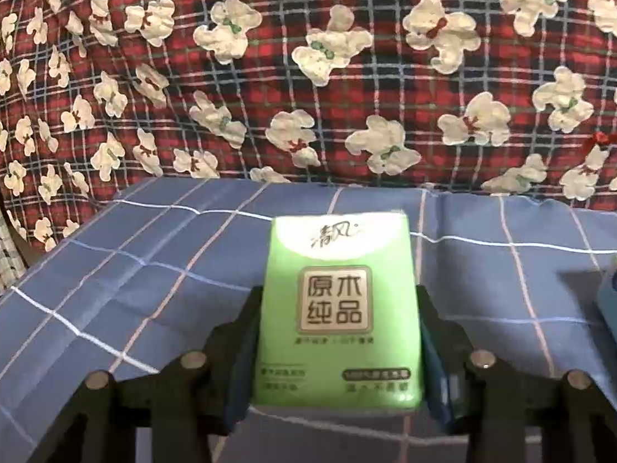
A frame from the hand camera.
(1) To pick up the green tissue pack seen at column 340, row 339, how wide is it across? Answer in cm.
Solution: About 4.7 centimetres across.
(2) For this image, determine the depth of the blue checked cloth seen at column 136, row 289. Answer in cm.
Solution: I'd say 23.4 centimetres.
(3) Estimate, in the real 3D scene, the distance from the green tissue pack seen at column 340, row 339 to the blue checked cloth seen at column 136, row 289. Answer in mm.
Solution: Approximately 218 millimetres.
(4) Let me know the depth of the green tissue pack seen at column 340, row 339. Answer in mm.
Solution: Roughly 91 millimetres from the viewpoint.
